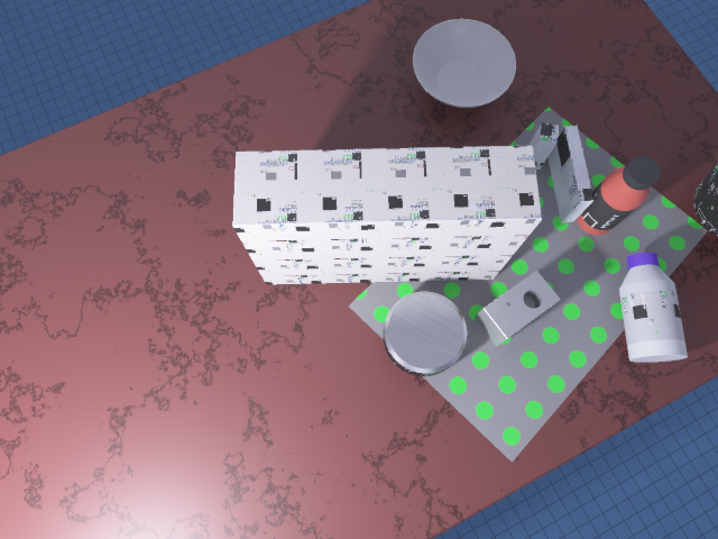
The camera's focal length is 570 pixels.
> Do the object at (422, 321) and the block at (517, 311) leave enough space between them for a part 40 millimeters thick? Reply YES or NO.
NO
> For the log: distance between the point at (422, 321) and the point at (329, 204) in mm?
Approx. 181 millimeters
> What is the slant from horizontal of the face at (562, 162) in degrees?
Approx. 90 degrees
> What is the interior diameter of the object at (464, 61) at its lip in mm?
Approx. 118 millimeters
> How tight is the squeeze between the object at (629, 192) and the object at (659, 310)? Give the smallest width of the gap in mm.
Approx. 37 millimeters
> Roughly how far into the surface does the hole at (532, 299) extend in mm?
Approx. 24 millimeters
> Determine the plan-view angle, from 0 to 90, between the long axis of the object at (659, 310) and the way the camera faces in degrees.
Approx. 1 degree
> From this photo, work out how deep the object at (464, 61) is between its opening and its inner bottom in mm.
Approx. 37 millimeters
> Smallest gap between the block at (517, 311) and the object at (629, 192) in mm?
Approx. 95 millimeters
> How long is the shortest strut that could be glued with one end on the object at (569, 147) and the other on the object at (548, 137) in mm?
Approx. 7 millimeters
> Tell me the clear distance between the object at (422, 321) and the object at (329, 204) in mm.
Approx. 20 millimeters
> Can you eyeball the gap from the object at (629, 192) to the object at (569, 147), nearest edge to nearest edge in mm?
Approx. 5 millimeters
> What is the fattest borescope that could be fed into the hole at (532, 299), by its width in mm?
Approx. 19 millimeters
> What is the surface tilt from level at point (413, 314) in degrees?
Approx. 0 degrees
